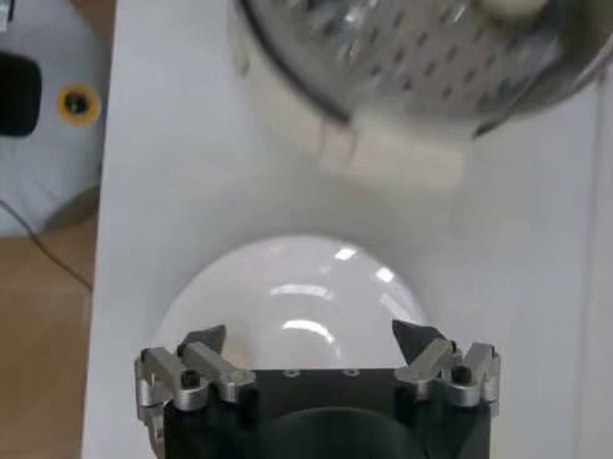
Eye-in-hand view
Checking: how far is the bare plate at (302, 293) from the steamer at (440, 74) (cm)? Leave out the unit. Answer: 25.1
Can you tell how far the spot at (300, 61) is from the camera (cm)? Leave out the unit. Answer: 28.9
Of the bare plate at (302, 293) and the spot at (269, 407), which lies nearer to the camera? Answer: spot at (269, 407)
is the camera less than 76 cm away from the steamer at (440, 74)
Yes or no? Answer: yes
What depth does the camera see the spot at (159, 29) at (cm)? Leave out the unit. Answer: 43.1
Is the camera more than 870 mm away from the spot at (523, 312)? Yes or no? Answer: no
